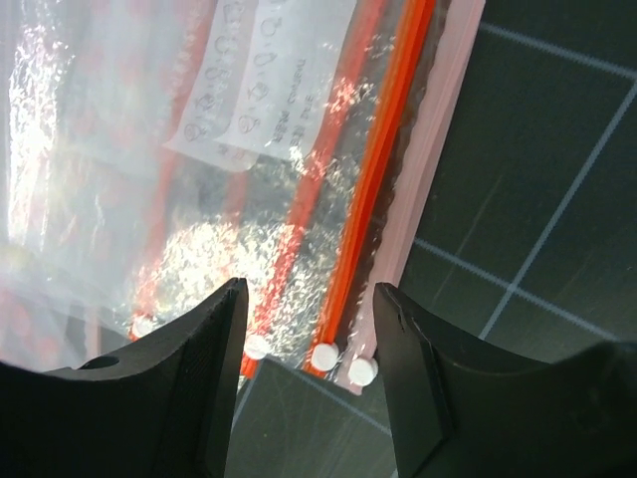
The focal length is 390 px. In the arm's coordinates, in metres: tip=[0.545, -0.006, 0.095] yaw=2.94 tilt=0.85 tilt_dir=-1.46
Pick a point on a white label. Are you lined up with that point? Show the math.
White label: at (260, 95)
Where the gripper would land, going straight down: (353, 264)
Offset right in the picture ≈ -0.053 m
Offset up in the picture ≈ 0.094 m
Picture right, in the arm's axes = (cos(yaw), sin(yaw)) = (cos(2.94), sin(2.94)) = (-0.980, 0.200)
Picture up, in the arm's axes = (-sin(yaw), cos(yaw)) = (-0.200, -0.980)
Move = offset right × picture right + offset up × picture up = -0.053 × (-0.980, 0.200) + 0.094 × (-0.200, -0.980) = (0.033, -0.103) m
Goal = tip + move = (0.545, -0.006) + (0.033, -0.103) = (0.578, -0.109) m
Distance to move = √(0.033² + (-0.103)²) = 0.108 m
Lined up (within 0.02 m)? 0.108 ≥ 0.02, so no
